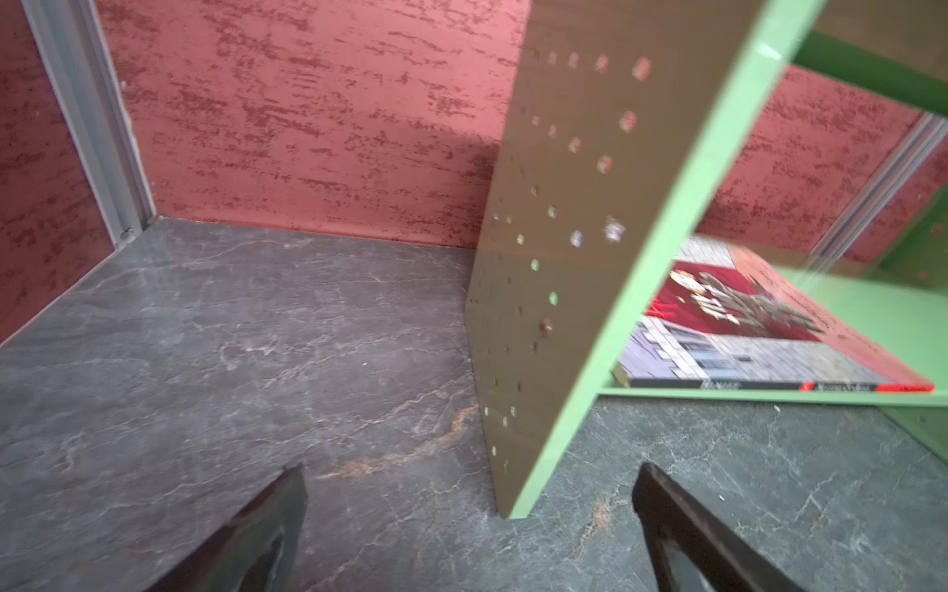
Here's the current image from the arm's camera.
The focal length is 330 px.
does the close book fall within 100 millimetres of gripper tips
No
